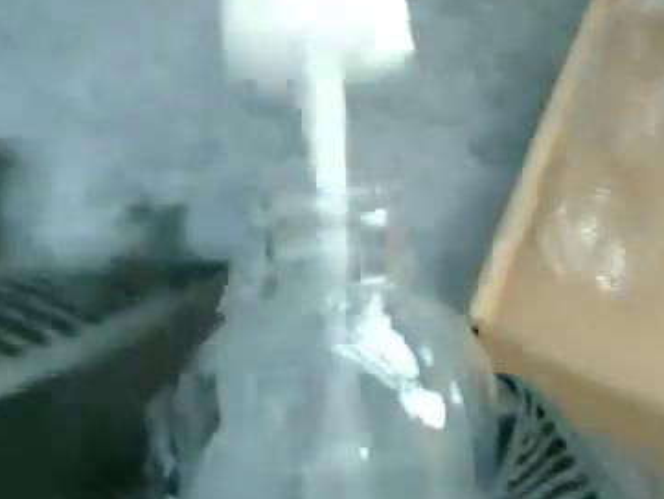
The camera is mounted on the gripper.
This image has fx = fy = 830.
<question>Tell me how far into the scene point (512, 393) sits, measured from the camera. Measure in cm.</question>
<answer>~11.9 cm</answer>
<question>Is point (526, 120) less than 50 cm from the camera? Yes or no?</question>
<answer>yes</answer>
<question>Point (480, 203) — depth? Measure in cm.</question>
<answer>~27.7 cm</answer>
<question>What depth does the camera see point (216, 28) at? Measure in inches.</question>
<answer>~13.0 in</answer>
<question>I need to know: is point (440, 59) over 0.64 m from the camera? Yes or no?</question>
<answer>no</answer>
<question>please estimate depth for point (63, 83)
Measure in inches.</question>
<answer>~12.6 in</answer>
